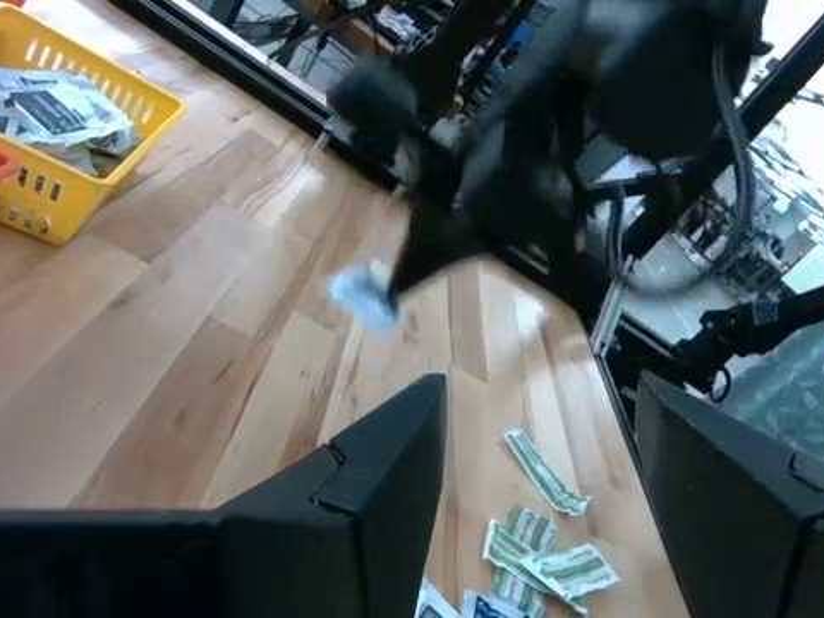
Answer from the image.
Compared with the spot now at the image centre, does the green-and-white packet near (x=569, y=503) slip out of the picture later or earlier when the camera turns left?
earlier
From the wrist camera's view, if the gripper slides right, is it moving away from or toward the green-and-white packet near (x=569, y=503)?
toward
Turn this picture through a full turn: is the yellow basket near (x=50, y=196) then on the left or right of it?
left
Which half of the photo would you search to find the part of the yellow basket near (x=50, y=196), right or left?
left
